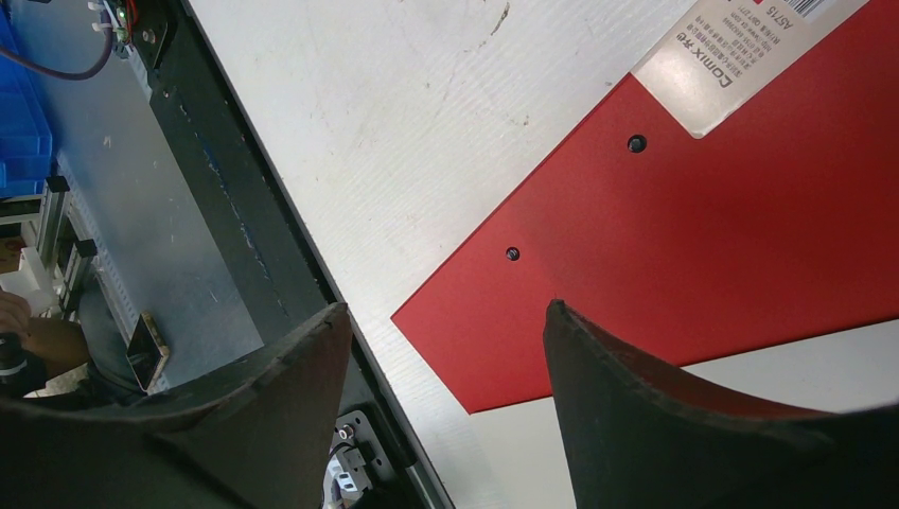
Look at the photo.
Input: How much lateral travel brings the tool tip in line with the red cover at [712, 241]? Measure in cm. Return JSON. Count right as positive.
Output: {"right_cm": 11.5}
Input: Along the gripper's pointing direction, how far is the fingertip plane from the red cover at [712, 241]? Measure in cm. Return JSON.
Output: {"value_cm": 5.0}
